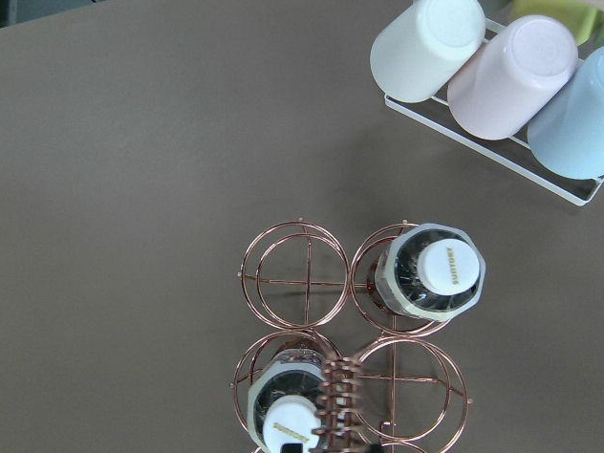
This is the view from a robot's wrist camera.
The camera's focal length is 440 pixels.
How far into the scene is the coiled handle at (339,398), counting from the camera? 25.2 centimeters
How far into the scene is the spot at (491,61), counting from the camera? 33.5 centimeters
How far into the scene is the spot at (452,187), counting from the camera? 46.9 centimeters
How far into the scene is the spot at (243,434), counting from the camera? 46.2 centimeters
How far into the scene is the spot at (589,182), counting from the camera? 43.7 centimeters
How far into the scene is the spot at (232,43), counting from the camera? 56.8 centimeters
